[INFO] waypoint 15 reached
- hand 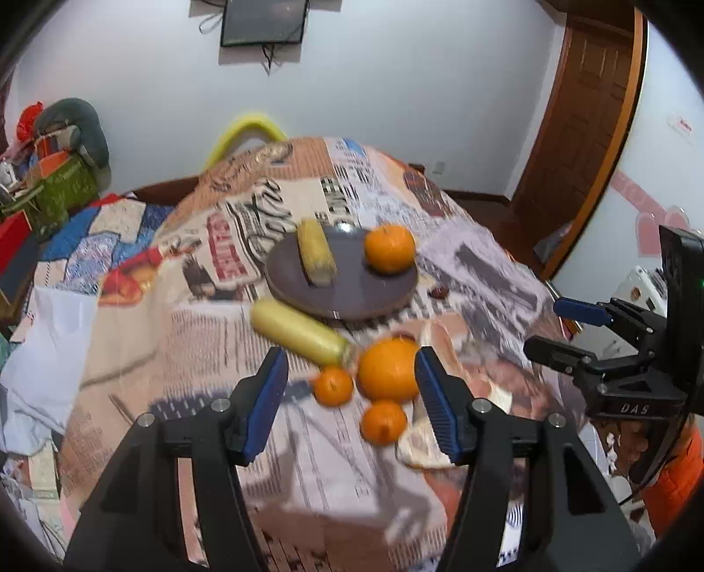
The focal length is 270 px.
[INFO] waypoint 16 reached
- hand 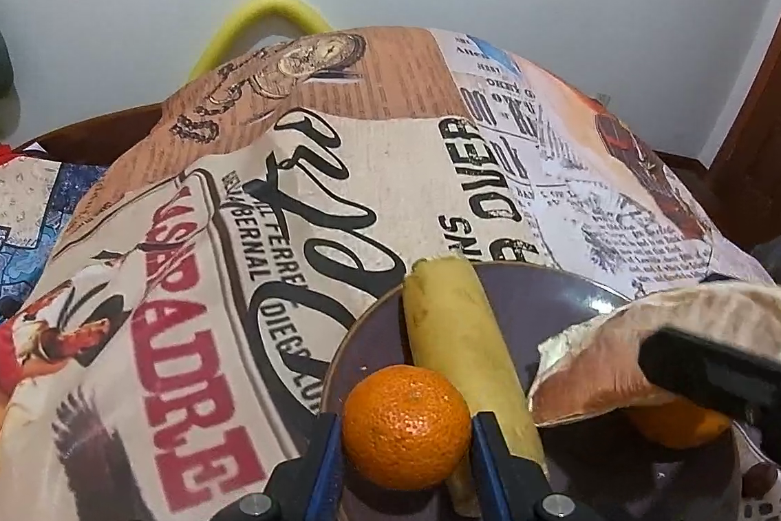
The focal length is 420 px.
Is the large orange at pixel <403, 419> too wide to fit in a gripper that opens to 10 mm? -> Yep.
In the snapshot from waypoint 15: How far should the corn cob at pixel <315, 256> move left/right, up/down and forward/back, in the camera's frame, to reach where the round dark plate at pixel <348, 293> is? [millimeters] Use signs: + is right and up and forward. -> 39, -43, 9
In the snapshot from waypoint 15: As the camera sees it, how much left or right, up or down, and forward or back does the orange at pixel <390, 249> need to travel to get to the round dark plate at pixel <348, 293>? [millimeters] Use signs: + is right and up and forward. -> -51, -54, -3
